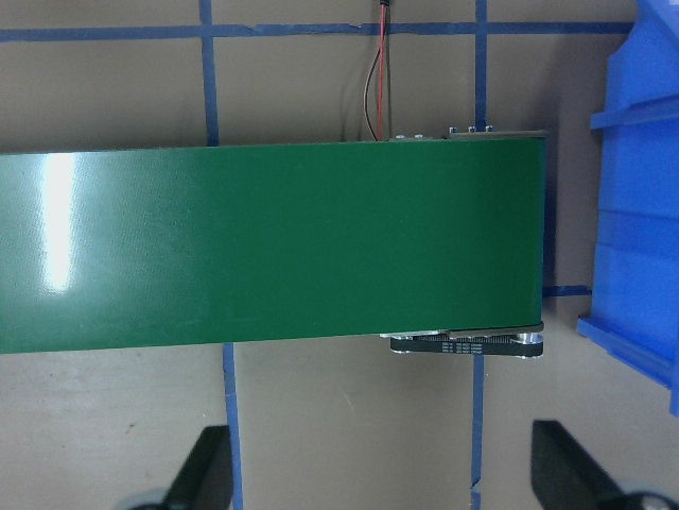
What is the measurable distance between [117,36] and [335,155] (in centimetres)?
21.7

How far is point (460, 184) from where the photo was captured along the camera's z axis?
0.377 metres

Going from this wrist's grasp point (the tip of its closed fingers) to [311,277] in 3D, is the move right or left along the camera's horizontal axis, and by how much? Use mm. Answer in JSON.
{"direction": "left", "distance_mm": 35}

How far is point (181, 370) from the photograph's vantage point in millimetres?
457

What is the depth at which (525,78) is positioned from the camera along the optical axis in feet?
1.441

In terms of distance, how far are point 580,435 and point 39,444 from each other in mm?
525

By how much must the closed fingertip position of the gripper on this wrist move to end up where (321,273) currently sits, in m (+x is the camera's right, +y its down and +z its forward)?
(-0.027, -0.043, 0.220)

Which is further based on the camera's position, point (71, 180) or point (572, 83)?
point (572, 83)

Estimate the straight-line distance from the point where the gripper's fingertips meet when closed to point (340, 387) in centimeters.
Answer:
31.8

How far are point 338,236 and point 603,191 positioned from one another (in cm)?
25.6

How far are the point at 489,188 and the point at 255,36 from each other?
0.233 metres

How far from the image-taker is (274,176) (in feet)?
1.206

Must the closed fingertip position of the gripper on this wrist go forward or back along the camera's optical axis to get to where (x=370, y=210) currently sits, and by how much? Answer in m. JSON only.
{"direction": "forward", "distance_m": 0.216}

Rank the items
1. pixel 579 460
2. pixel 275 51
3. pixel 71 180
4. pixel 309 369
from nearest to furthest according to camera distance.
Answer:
pixel 579 460 → pixel 71 180 → pixel 275 51 → pixel 309 369

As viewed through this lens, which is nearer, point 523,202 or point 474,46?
point 523,202

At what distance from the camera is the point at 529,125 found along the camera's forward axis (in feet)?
1.463

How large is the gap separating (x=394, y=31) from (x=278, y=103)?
117 mm

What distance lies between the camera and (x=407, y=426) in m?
0.482

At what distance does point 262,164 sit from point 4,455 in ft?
1.222

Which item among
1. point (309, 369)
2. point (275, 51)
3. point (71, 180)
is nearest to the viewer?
point (71, 180)

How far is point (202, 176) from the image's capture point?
36.4cm

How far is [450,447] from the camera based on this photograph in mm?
488

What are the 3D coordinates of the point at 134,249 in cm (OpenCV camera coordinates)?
(-15.5, -0.4, 36.9)

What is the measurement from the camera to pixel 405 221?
379 mm

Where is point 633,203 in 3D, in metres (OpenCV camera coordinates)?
(0.241, -0.043, 0.407)

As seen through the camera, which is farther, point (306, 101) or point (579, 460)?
point (306, 101)

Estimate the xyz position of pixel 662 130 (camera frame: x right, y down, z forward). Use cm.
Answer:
(24.1, -9.4, 36.9)
